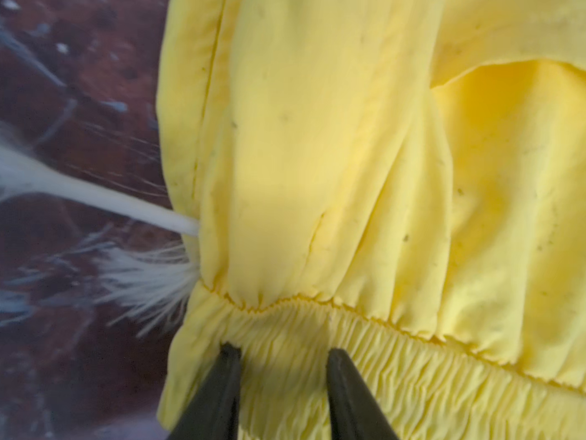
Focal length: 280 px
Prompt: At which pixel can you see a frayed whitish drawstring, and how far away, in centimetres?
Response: <126, 210>, 9.5 centimeters

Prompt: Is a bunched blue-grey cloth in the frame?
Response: No

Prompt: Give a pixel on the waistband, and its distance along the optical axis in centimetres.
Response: <425, 360>, 10.4 centimeters

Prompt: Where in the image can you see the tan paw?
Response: I don't see any tan paw in this image.

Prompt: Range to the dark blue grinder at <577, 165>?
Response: I don't see any dark blue grinder in this image.

